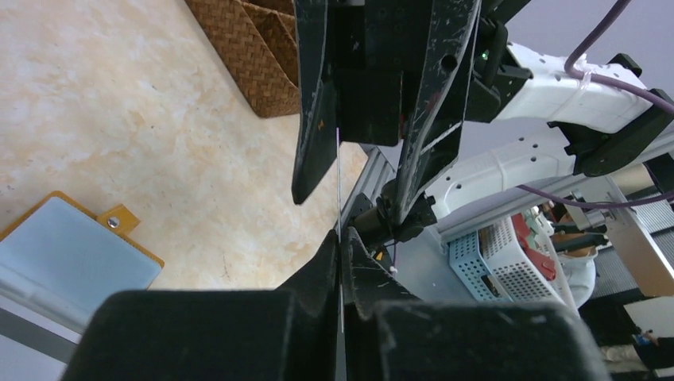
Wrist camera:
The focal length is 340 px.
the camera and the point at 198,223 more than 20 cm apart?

yes

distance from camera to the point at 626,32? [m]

The depth is 0.559 m.

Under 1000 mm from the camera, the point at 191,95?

yes

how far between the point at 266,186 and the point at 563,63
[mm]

That's roughly 379 mm.

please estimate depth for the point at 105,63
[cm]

About 36.8 cm.

